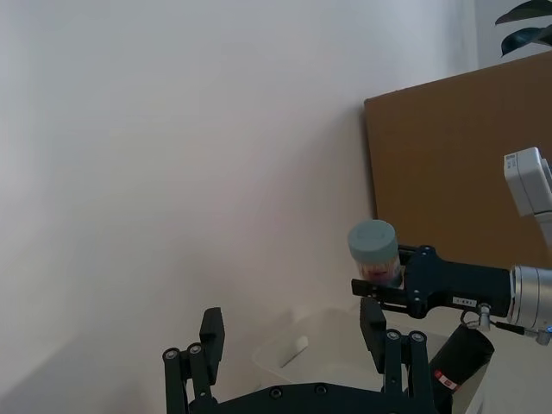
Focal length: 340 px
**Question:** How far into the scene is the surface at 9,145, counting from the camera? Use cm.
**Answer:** Around 37.5 centimetres.

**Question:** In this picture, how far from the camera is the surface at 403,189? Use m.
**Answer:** 0.842 metres from the camera.

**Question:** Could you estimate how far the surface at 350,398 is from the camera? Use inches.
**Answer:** 5.1 inches, roughly.

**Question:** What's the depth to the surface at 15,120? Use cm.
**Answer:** The camera is 37.9 centimetres from the surface at 15,120.

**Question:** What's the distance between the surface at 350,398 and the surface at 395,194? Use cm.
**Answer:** Roughly 78.0 centimetres in a straight line.

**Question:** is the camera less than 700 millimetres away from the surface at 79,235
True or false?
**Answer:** True.

